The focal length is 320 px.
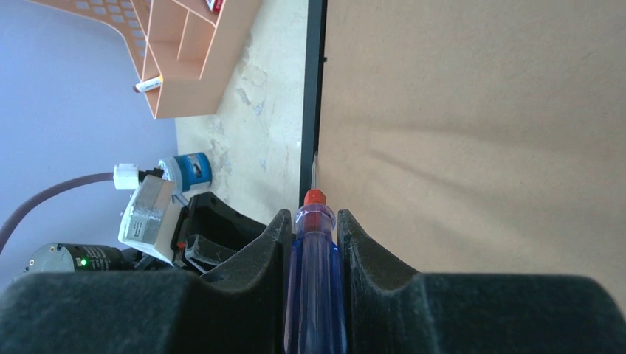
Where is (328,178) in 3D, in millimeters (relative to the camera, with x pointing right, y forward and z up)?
(8, 298, 4)

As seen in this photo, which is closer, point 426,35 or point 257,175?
point 426,35

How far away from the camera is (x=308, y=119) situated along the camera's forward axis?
311mm

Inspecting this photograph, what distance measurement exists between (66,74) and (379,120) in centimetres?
57.9

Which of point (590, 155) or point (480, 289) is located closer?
point (480, 289)

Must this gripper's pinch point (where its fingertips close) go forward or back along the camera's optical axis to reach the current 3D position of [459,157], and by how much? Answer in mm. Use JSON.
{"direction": "forward", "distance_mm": 49}

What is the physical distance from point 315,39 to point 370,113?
9.6cm

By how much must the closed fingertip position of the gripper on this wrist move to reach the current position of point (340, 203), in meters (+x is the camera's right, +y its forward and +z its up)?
(0.021, 0.142, -0.004)

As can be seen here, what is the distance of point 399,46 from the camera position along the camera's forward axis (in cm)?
21.6

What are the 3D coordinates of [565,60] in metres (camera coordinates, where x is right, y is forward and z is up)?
(0.117, 0.150, 0.058)

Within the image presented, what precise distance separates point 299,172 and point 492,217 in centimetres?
21.5

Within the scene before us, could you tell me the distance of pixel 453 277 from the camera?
3.4 centimetres

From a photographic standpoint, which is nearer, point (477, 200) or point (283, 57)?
point (477, 200)

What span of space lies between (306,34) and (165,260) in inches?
9.43

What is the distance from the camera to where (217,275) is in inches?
2.83

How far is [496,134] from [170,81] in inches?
14.62

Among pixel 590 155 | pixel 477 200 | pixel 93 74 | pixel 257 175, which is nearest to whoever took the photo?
pixel 590 155

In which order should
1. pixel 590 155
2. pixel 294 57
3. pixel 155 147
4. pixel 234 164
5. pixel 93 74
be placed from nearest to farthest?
pixel 590 155 < pixel 294 57 < pixel 234 164 < pixel 93 74 < pixel 155 147

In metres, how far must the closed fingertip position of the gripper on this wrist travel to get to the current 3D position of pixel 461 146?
0.107

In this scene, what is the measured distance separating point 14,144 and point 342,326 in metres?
0.679

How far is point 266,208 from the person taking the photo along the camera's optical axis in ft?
1.433

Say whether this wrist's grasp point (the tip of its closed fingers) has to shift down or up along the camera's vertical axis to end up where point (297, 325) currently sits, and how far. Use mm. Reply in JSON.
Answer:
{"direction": "down", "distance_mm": 29}

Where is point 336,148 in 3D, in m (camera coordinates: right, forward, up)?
(0.016, 0.281, 0.030)

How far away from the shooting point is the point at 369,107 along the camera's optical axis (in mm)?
245

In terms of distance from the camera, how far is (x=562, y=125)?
0.156m

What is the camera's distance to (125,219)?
0.243 m

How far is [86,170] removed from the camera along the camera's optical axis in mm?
608
